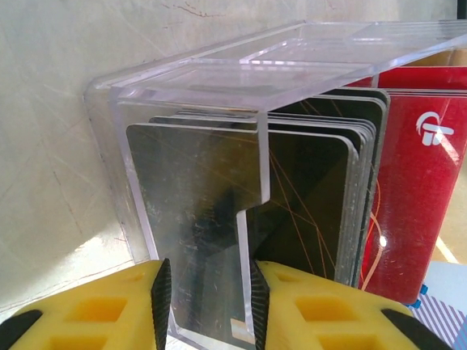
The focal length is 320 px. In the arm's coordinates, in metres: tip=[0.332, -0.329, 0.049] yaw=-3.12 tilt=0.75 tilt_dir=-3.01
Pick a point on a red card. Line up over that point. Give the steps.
Red card: pixel (422, 196)
Spot straight below the gripper: (210, 277)
Offset right in the image: about 0.061 m
Offset up in the image: about 0.018 m
Image right, in the arm's axes = (cos(yaw), sin(yaw)) = (cos(-3.12), sin(-3.12)) = (-1.000, -0.022)
Image up, in the arm's axes = (-sin(yaw), cos(yaw)) = (0.022, -1.000)
Move = offset right * image right + offset up * image up = 0.061 * (-1.000, -0.022) + 0.018 * (0.022, -1.000) = (-0.061, -0.019) m
Goal = tip + move = (0.332, -0.329) + (-0.061, -0.019) = (0.271, -0.348) m
Length of the move = sqrt((-0.061)^2 + (-0.019)^2) = 0.064 m
Already lined up (within 0.02 m)? 0.064 >= 0.02, so no
